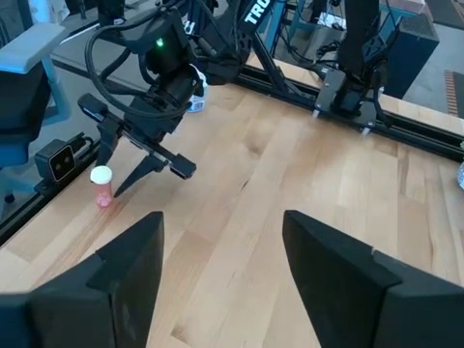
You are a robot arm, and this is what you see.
How far in the gripper's pointing direction does the pink bottle at column 101, row 175 lie beyond the fingertips (m)? Return JSON.
Answer: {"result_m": 0.282}
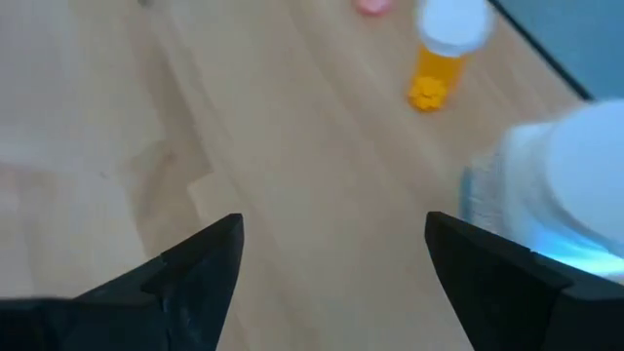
How far in the gripper's pointing direction does the orange-bodied bottle at column 453, row 20 lie beyond the fingertips (m)? Return JSON.
Answer: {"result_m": 0.035}
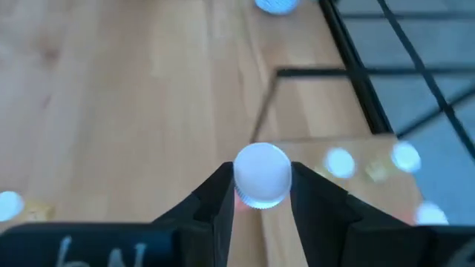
How far in the gripper's pointing direction does the white cap at column 12, row 204 lie beyond the fingertips (m)? Return JSON.
Answer: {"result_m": 0.090}
